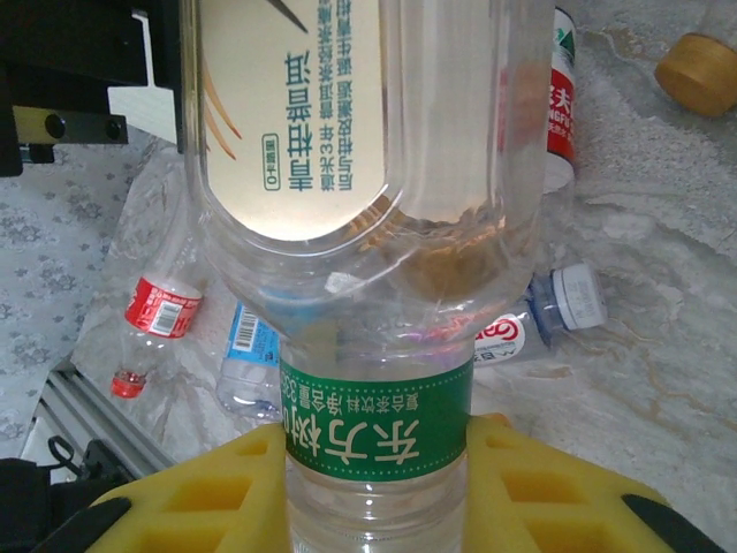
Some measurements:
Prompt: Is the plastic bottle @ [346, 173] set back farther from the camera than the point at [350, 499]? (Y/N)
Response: N

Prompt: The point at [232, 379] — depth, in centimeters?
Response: 30.9 cm or so.

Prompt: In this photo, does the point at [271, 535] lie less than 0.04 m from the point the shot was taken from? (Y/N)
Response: N

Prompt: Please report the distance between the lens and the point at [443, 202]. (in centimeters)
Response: 6.0 cm from the camera.

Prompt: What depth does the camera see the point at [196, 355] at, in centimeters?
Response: That's 46.1 cm.

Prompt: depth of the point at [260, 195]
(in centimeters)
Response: Somewhere near 6.2 cm.

